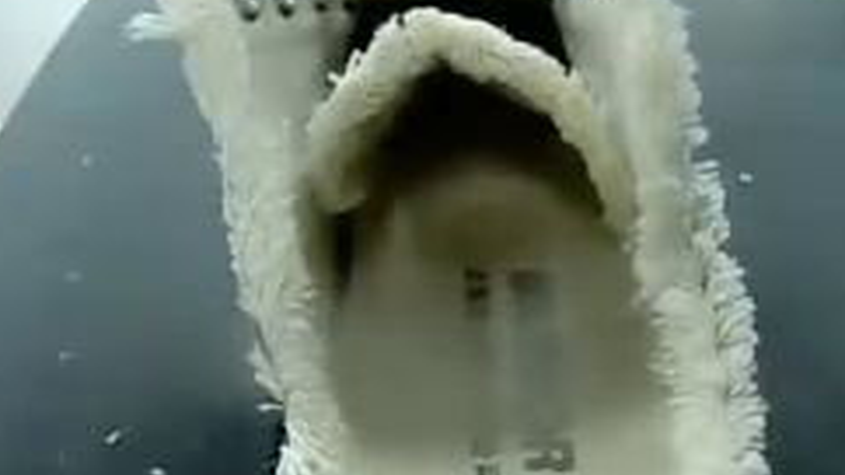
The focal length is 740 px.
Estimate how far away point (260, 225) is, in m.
0.104
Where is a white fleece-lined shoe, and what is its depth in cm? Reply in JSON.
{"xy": [490, 284], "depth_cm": 13.9}
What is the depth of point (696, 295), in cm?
10.1
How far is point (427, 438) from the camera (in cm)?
12.1
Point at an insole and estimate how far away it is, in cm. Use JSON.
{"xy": [501, 389], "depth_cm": 12.7}
